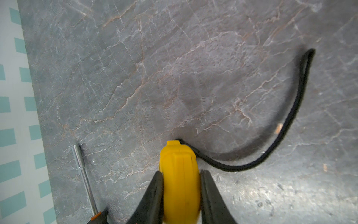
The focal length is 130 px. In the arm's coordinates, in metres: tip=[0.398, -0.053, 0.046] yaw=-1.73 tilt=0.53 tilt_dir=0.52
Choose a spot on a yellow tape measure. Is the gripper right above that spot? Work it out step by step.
Yellow tape measure: at (177, 159)
Where the gripper would land: (180, 179)
Error right in the image ≈ 0.003 m
Error up in the image ≈ 0.021 m
Image right, in the arm's axes = (cos(yaw), sin(yaw)) = (cos(-1.73), sin(-1.73)) = (-0.159, -0.987)
Image up, in the arm's axes = (-sin(yaw), cos(yaw)) = (0.987, -0.159)
Move = error right × image right + error up × image up = 0.003 × (-0.159, -0.987) + 0.021 × (0.987, -0.159) = (0.020, -0.006) m
Target = tip + move = (0.398, -0.053) + (0.020, -0.006) = (0.418, -0.059) m
Distance to move = √(0.020² + (-0.006)²) = 0.021 m
Lined up (within 0.02 m)? 0.021 ≥ 0.02, so no
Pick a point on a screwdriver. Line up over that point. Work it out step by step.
Screwdriver: at (85, 178)
Where the gripper would land: (180, 179)
Error right in the image ≈ -0.167 m
Error up in the image ≈ -0.052 m
Image right, in the arm's axes = (cos(yaw), sin(yaw)) = (cos(-1.73), sin(-1.73)) = (-0.159, -0.987)
Image up, in the arm's axes = (-sin(yaw), cos(yaw)) = (0.987, -0.159)
Move = error right × image right + error up × image up = -0.167 × (-0.159, -0.987) + (-0.052) × (0.987, -0.159) = (-0.025, 0.173) m
Target = tip + move = (0.398, -0.053) + (-0.025, 0.173) = (0.373, 0.120) m
Distance to move = √((-0.025)² + 0.173²) = 0.175 m
Lined up to begin with (within 0.02 m)? 0.175 ≥ 0.02, so no
